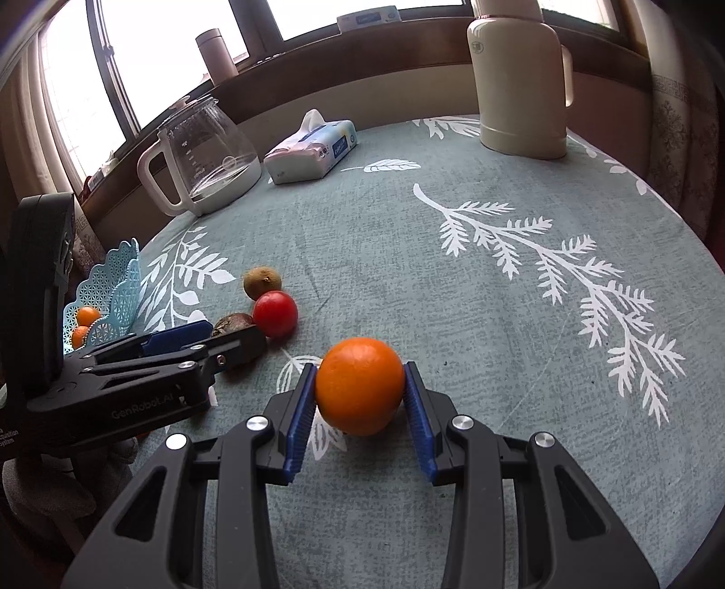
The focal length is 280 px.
Operator: From where this photo was taken, how far away is point x=240, y=195? (in millimetres)
Robot: 417 millimeters
Operator: Check which of point x=314, y=176 and point x=124, y=238 is farther from the camera.
Robot: point x=124, y=238
Operator: Checking: how far is point x=504, y=374 from my camera right now? (in millimetres)
Robot: 119 millimeters
